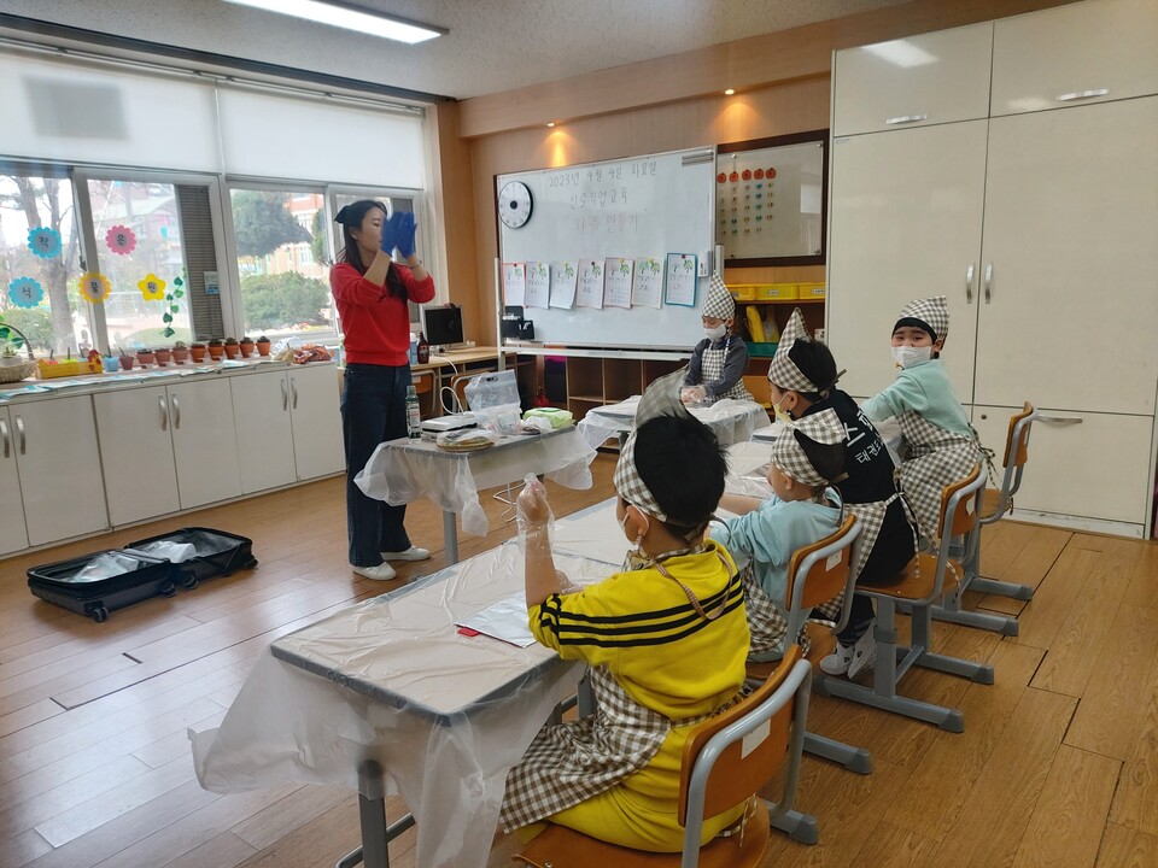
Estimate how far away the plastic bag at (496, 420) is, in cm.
353.4
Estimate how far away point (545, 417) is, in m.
3.762
